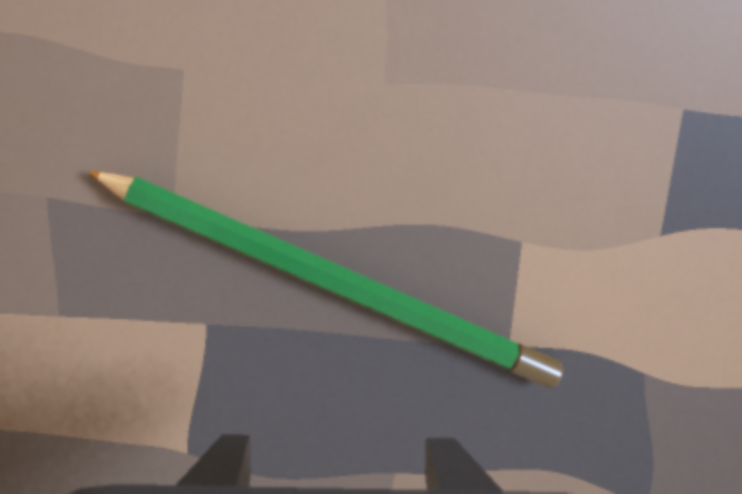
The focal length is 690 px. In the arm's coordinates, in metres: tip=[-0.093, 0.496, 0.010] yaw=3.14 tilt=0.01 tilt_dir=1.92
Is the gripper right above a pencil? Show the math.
Pencil: pixel (334, 279)
Going straight down, the gripper lands at: (336, 310)
Gap right in the picture ≈ -0.001 m
Gap up in the picture ≈ 0.013 m
Picture right, in the arm's axes = (cos(yaw), sin(yaw)) = (cos(3.14), sin(3.14)) = (-1.000, 0.002)
Picture up, in the arm's axes = (-sin(yaw), cos(yaw)) = (-0.002, -1.000)
Move = gap right × picture right + gap up × picture up = -0.001 × (-1.000, 0.002) + 0.013 × (-0.002, -1.000) = (0.001, -0.013) m
Target = tip + move = (-0.093, 0.496) + (0.001, -0.013) = (-0.092, 0.483) m
Distance to move = √(0.001² + (-0.013)²) = 0.013 m
Lined up (within 0.02 m)? 0.013 < 0.02, so yes
